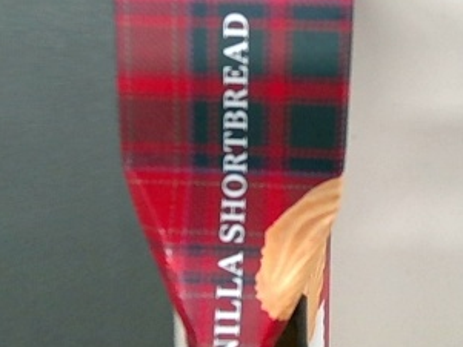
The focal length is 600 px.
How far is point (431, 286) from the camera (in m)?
0.281
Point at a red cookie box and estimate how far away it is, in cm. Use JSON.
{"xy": [239, 105], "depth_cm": 10.1}
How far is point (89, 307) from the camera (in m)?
0.275
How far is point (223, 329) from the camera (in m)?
0.104
